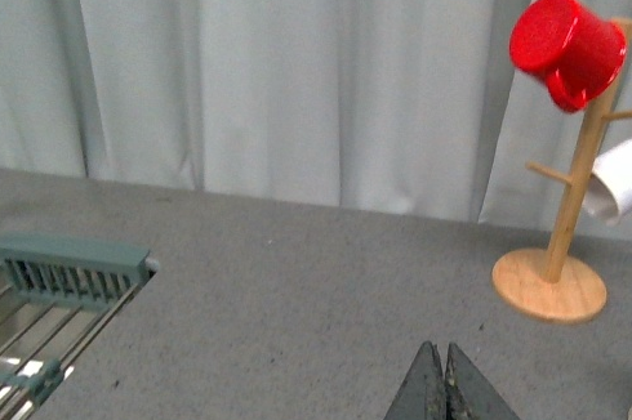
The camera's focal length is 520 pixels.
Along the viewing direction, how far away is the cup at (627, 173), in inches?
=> Depth: 20.0 inches.
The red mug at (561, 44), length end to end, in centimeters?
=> Probably 9.1 centimeters.
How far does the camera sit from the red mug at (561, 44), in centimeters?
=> I'd estimate 39.3 centimeters.
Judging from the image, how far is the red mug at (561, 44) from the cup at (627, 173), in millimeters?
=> Straight line: 174 millimeters.
